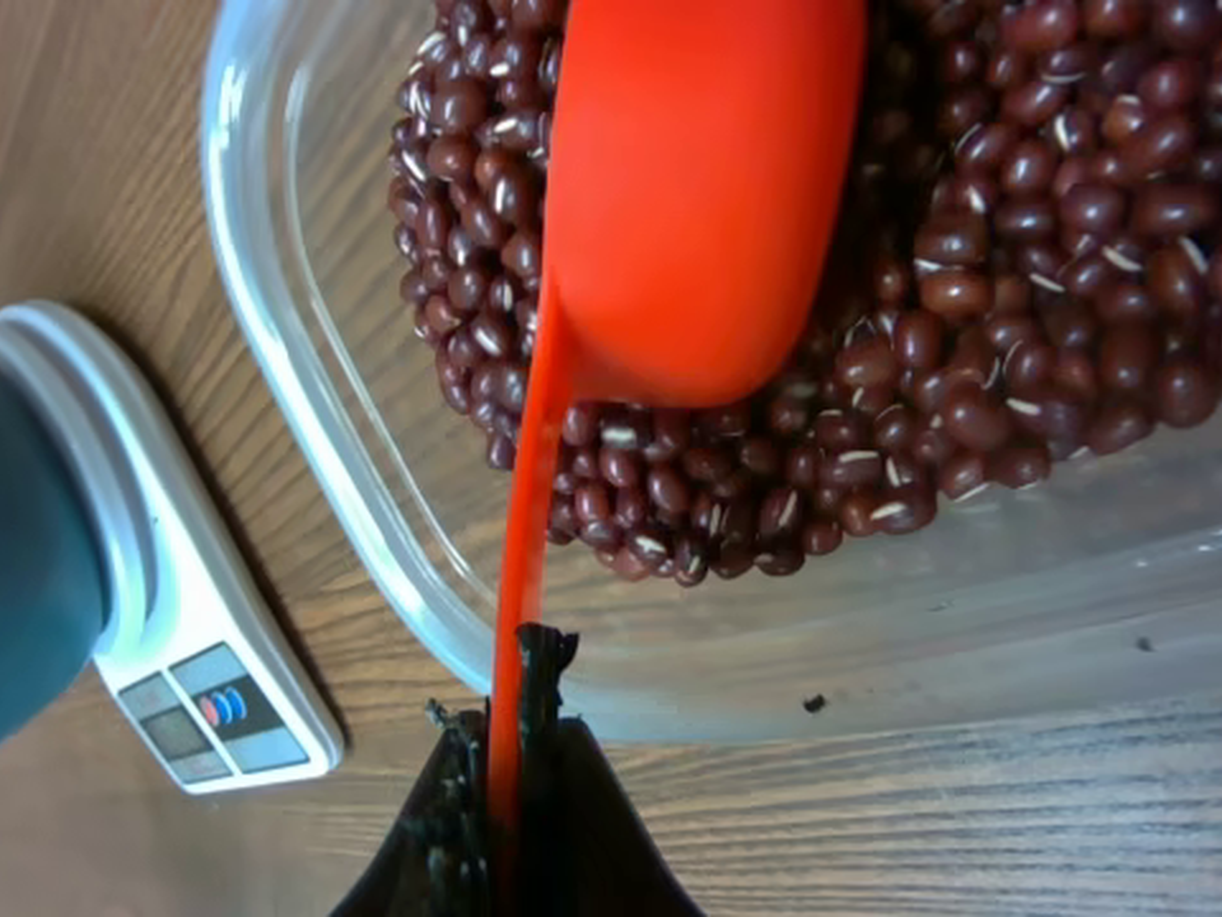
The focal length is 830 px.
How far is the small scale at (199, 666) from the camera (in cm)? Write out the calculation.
Physical span ≈ 21.1 cm
Opposite edges: (3, 310), (265, 782)
Span in pixels = sqrt((265 - 3)^2 + (782 - 310)^2) = 540 px
Depth = focal length * physical span / span in pixels = 830 * 21.1 / 540 = 32.4 cm
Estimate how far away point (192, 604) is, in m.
0.303
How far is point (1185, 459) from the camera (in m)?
0.123
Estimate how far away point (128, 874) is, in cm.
56.4
